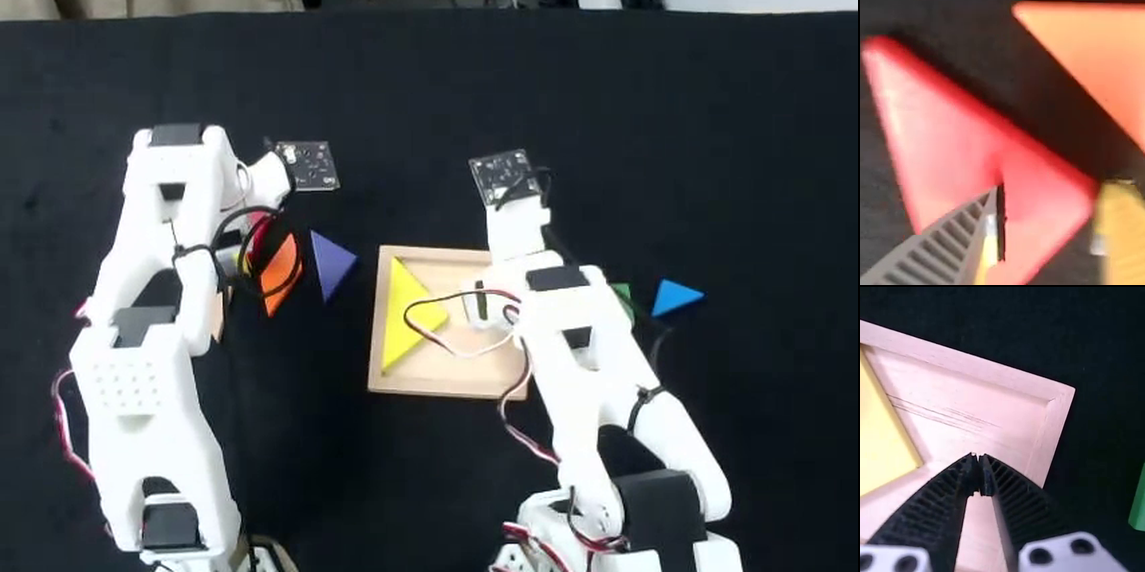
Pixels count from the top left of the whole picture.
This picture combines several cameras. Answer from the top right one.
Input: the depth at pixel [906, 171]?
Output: ~11.8 cm
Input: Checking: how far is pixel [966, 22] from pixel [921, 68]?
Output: ~1.5 cm
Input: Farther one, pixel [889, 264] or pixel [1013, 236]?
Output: Pixel [1013, 236]
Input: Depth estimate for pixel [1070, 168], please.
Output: ~11.6 cm
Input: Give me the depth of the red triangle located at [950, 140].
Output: ~11.3 cm
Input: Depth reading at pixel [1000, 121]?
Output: ~11.2 cm
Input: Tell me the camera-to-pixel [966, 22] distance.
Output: ~10.2 cm
